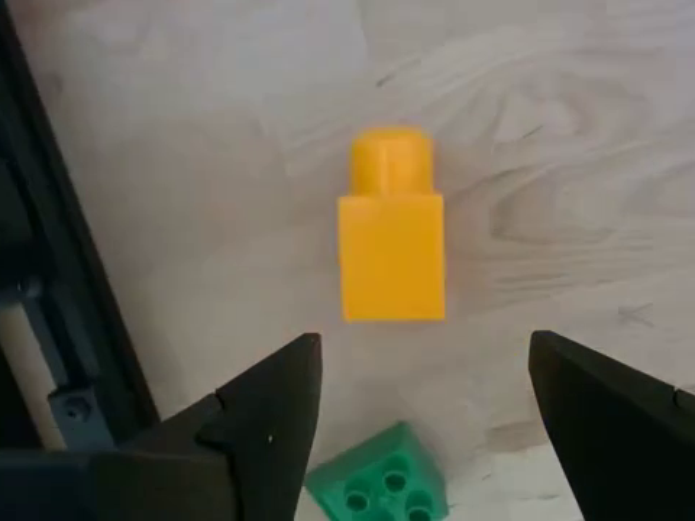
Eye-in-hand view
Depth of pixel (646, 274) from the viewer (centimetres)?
15.9 centimetres
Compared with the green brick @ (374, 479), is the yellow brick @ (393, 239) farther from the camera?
no
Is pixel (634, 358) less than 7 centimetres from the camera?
no
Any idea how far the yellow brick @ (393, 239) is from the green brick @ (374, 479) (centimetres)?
9.4 centimetres
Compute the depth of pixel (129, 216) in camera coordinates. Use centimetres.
18.9 centimetres
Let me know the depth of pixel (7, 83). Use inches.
6.4 inches
